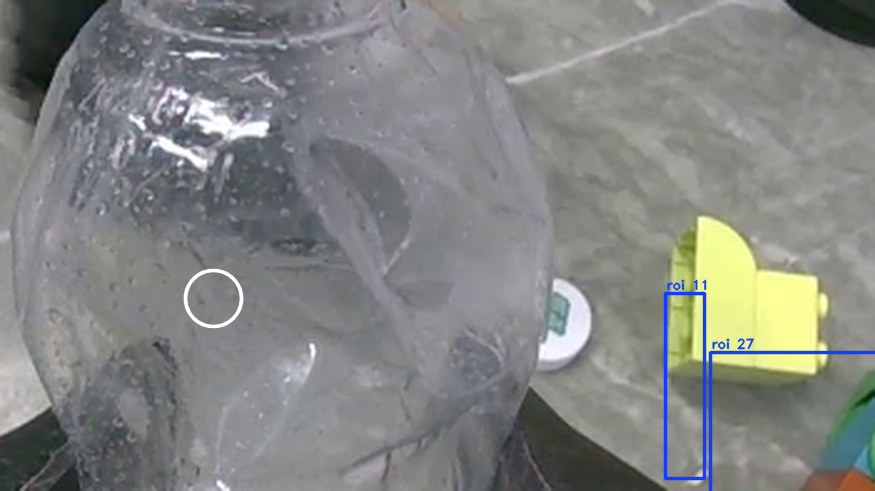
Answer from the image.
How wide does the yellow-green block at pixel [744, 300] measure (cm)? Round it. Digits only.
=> 5
